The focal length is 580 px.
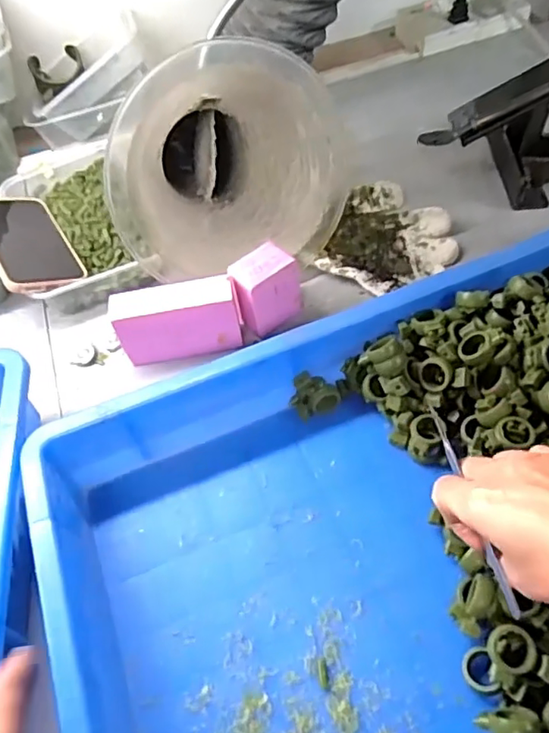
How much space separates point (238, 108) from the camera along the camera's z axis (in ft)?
1.841

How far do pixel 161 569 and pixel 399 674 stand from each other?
0.179 metres

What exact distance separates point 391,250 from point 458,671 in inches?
15.30

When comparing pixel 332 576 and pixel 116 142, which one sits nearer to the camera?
pixel 332 576

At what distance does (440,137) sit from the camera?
2.035 feet

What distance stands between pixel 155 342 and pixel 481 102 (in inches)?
16.80

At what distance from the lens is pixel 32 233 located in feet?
2.598

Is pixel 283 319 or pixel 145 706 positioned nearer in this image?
pixel 145 706

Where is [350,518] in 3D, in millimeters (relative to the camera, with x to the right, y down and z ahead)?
(57, 114, 431)

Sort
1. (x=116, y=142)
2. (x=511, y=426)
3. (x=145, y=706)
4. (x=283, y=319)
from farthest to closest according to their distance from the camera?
1. (x=283, y=319)
2. (x=116, y=142)
3. (x=511, y=426)
4. (x=145, y=706)

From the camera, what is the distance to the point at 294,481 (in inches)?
17.89

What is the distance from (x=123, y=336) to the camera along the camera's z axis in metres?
0.514

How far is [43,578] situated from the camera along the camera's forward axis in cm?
35.7

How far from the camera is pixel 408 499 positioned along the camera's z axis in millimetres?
430

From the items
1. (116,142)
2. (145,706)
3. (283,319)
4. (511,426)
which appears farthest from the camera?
(283,319)

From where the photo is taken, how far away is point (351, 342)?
0.471 m

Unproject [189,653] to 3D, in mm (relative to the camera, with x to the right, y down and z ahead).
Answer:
(-58, 194, 389)

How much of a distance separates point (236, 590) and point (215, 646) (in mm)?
38

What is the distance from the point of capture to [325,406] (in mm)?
480

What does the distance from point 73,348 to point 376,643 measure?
381 mm

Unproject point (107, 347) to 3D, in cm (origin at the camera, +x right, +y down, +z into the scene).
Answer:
(-16.3, -1.9, 56.1)

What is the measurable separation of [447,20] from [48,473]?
0.839 metres

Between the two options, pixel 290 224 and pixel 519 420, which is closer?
pixel 519 420
